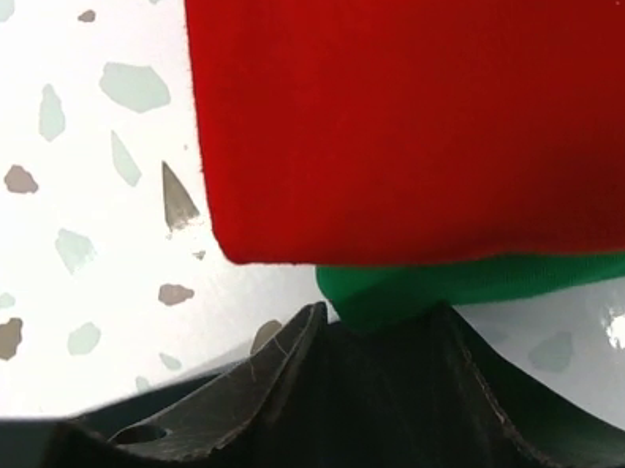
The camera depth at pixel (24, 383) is 21 cm.
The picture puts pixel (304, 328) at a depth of 13 cm.
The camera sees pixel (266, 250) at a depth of 12 cm.
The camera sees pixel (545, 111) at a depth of 9 cm.
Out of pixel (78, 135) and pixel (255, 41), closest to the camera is pixel (255, 41).
